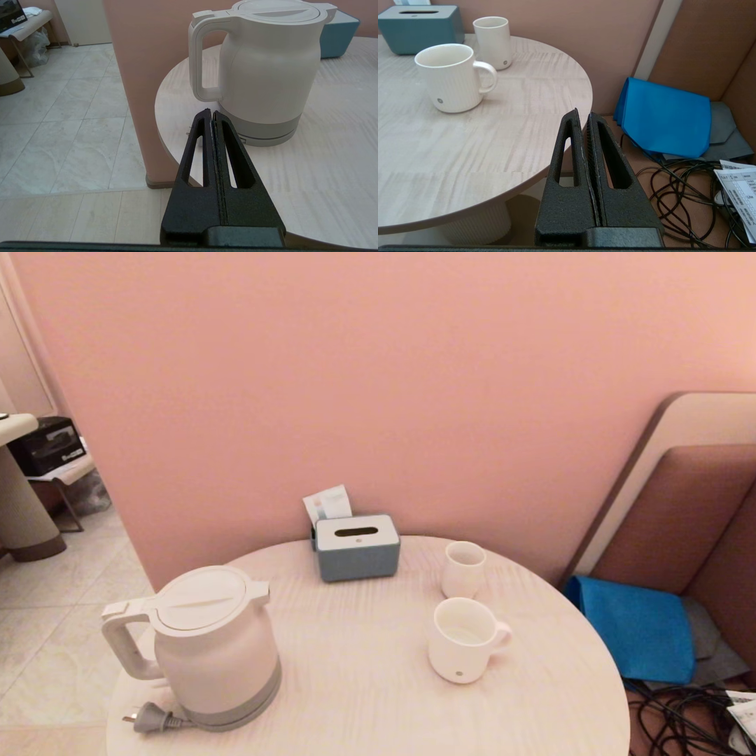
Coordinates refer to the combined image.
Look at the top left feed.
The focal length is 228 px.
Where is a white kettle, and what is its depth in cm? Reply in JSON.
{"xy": [268, 66], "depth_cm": 28.2}
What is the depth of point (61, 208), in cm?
116.5
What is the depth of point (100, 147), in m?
1.472
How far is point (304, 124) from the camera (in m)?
0.404
